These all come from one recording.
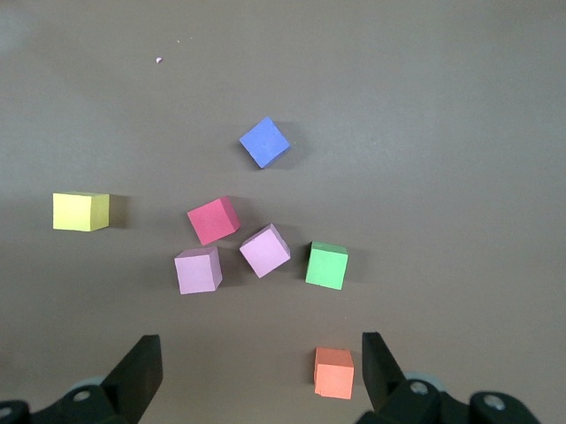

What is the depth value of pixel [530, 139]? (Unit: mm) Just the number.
573

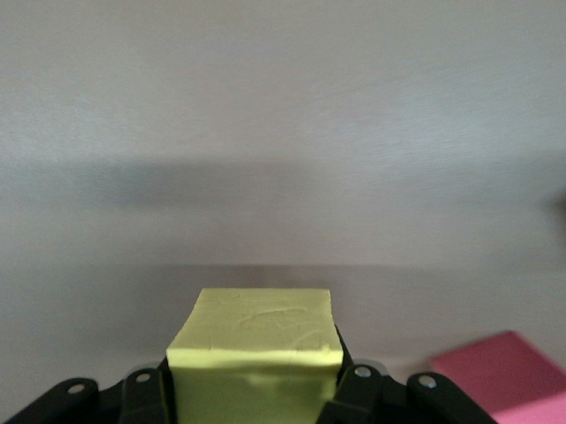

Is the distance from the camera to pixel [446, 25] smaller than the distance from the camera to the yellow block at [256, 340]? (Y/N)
N.

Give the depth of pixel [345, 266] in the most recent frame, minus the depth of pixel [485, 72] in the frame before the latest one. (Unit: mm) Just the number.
-333

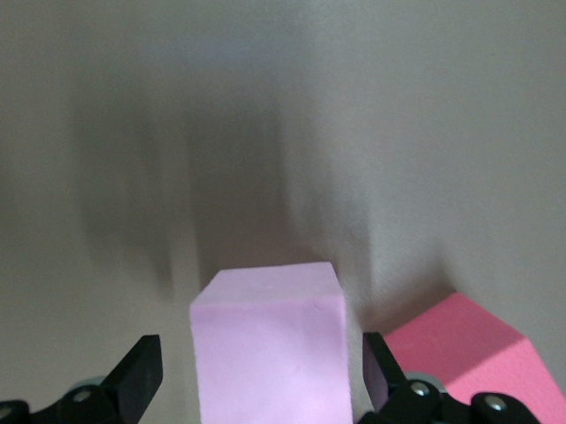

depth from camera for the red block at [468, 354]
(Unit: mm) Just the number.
142

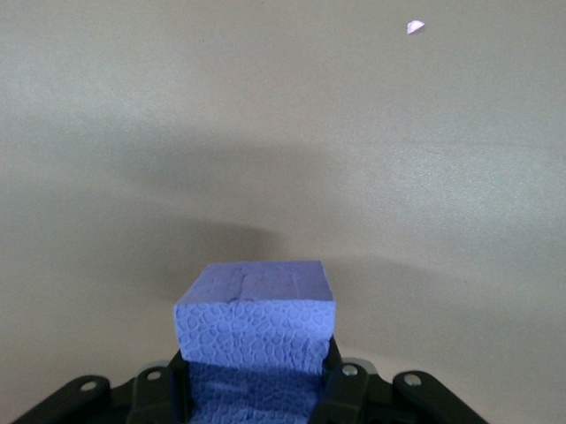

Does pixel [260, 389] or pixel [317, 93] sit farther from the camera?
pixel [317, 93]

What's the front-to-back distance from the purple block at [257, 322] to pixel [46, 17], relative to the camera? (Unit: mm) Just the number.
121

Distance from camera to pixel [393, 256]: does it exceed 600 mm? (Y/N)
N.

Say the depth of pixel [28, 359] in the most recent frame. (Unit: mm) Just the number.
280

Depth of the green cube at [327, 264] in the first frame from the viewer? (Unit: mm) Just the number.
560

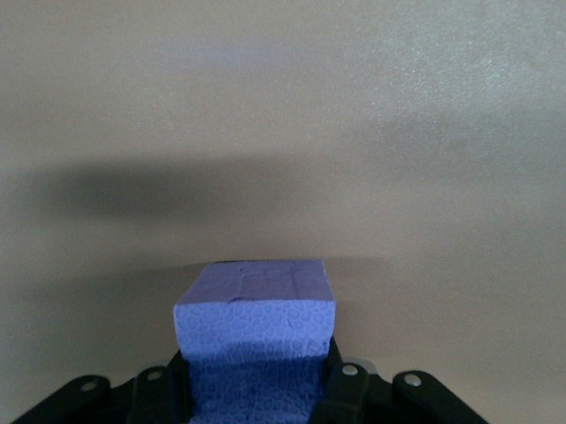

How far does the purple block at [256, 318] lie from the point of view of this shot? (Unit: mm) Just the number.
115

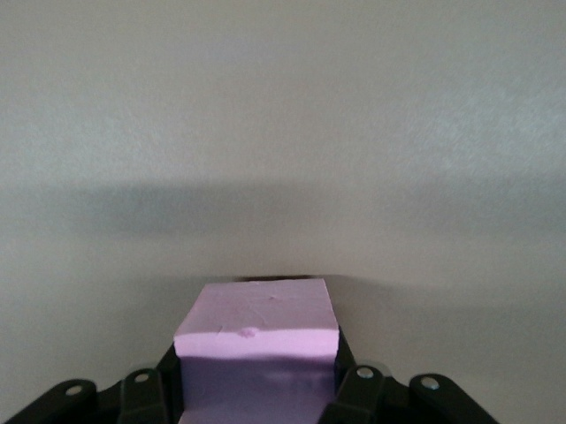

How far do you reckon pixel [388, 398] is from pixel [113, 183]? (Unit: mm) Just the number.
177

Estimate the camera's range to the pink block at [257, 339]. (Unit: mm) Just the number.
118

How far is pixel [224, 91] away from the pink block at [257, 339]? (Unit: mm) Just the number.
130

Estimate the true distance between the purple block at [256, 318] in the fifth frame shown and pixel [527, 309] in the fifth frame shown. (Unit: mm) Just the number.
148

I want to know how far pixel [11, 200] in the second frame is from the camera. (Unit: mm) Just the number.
228

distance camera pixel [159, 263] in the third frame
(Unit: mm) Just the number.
190

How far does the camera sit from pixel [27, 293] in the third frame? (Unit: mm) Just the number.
192

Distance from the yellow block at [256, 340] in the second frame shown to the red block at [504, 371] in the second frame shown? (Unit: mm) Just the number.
176

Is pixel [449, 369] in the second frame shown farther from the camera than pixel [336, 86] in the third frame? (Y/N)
Y.

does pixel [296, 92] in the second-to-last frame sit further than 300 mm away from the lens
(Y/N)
N.

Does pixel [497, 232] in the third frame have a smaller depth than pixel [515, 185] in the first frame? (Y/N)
Y.

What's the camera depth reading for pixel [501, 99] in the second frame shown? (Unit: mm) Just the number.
210

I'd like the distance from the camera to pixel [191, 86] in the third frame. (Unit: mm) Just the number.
181

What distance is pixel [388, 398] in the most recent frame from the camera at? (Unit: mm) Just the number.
106

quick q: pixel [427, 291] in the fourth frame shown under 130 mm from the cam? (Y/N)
N.

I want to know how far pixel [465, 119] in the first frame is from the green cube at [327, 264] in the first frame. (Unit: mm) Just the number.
338

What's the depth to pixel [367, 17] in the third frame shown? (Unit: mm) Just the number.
177

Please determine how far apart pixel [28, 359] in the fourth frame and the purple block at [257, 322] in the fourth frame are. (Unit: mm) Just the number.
273

